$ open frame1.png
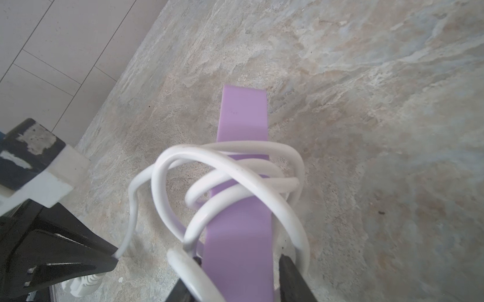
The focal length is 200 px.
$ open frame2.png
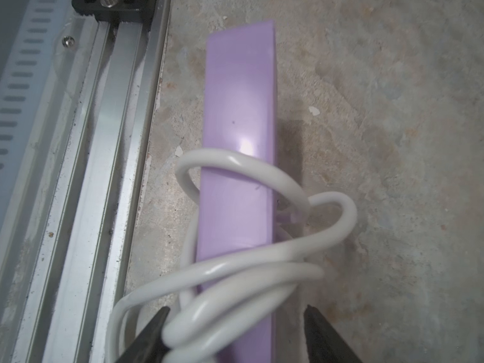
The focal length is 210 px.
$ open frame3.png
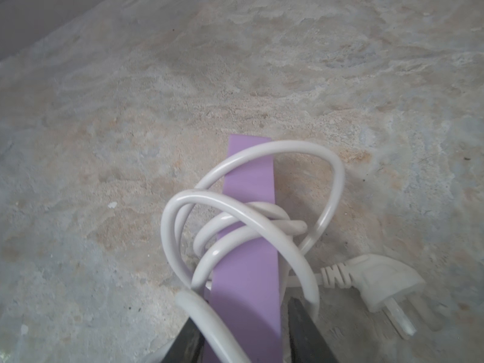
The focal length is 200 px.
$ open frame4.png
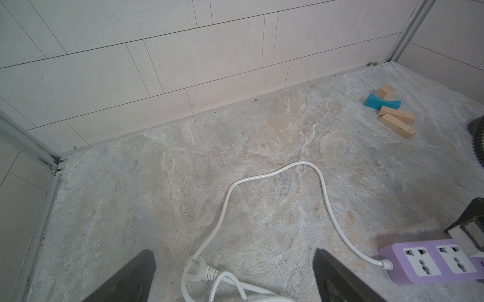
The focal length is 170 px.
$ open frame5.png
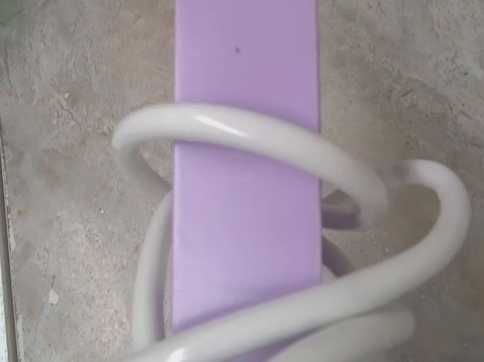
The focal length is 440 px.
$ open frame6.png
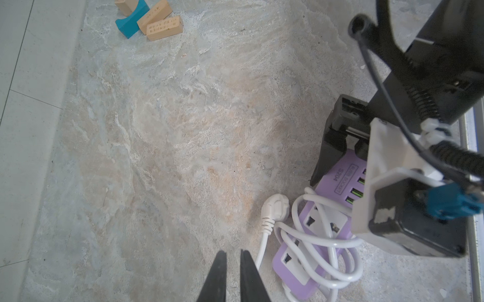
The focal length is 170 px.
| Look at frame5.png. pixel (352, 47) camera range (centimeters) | 29.6 |
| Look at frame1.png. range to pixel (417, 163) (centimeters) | 15.6 |
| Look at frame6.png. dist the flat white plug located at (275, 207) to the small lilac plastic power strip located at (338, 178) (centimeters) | 7.9 |
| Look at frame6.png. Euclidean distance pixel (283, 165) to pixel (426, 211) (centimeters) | 16.5 |
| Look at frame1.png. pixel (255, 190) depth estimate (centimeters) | 7.9 |
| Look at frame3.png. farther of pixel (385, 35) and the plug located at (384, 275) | pixel (385, 35) |
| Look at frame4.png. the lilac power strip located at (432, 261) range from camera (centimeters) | 24.8 |
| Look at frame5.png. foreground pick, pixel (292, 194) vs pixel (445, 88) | pixel (292, 194) |
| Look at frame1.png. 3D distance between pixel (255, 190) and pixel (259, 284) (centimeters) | 3.5 |
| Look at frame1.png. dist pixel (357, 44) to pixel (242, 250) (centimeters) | 23.7 |
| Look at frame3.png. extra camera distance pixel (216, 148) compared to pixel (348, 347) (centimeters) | 9.6 |
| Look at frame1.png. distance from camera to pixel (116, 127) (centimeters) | 46.1 |
